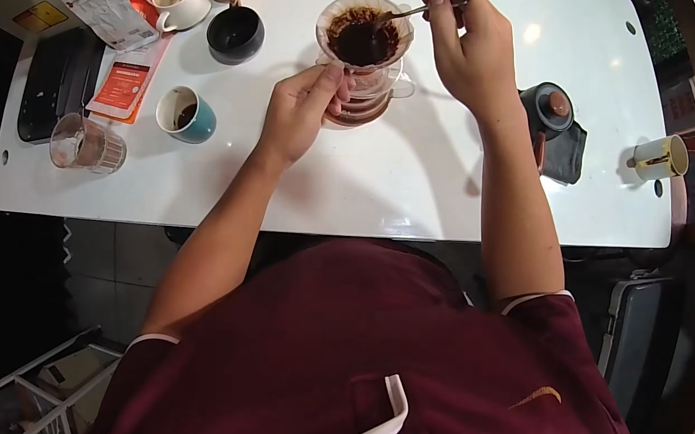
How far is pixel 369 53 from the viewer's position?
35.6 cm

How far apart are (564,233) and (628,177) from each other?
18.1cm

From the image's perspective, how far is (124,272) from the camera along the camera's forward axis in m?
1.434

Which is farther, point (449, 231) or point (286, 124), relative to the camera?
point (449, 231)

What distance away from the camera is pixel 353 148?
1.548ft

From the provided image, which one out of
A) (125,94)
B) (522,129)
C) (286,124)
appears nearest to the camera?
(522,129)

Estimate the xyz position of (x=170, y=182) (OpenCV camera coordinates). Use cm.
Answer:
(-26.7, -5.3, 46.7)

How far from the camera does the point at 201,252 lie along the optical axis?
12.51 inches

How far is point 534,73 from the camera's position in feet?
5.480

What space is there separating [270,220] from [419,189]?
211 mm

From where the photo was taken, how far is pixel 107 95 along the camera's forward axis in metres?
0.460

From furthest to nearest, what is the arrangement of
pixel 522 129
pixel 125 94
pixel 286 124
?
pixel 125 94 → pixel 286 124 → pixel 522 129

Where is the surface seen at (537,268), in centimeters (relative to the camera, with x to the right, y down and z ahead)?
(19.3, 5.1, 30.7)

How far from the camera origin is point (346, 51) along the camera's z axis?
1.124 ft

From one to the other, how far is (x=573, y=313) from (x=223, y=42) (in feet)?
1.907

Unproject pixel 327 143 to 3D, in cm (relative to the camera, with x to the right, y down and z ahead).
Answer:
(-2.7, -10.2, 47.0)

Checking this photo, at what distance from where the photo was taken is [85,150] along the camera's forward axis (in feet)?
1.245

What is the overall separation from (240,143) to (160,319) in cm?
27.5

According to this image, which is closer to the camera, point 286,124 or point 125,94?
point 286,124

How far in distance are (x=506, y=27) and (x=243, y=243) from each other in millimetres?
323

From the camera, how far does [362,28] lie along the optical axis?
0.340m

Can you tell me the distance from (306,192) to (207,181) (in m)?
0.149
